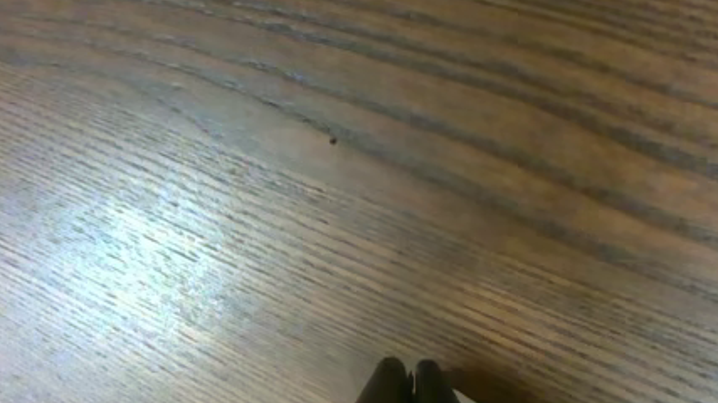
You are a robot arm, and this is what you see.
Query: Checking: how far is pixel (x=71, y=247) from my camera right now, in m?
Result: 0.165 m
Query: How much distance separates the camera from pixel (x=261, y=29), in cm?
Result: 12.2 cm
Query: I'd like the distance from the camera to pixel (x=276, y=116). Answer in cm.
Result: 12.5 cm
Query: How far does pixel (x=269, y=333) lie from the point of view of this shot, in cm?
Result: 14.0 cm
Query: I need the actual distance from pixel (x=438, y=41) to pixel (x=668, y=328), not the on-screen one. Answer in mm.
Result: 70 mm
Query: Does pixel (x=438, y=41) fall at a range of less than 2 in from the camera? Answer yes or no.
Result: No
